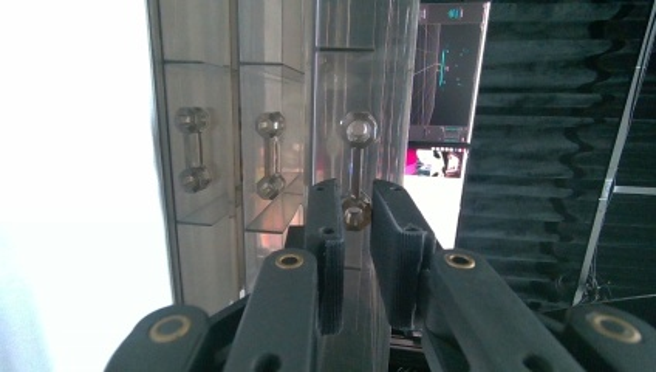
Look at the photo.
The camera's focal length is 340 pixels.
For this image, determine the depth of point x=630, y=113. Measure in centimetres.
Approximately 186.7 centimetres.

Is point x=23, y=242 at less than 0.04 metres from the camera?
no

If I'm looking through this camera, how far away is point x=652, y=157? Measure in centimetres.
Maybe 191.3 centimetres.

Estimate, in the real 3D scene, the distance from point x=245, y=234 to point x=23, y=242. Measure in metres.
I get 0.071 metres.

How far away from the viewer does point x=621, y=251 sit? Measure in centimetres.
It's 208.0 centimetres away.

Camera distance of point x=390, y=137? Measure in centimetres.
About 11.6 centimetres.

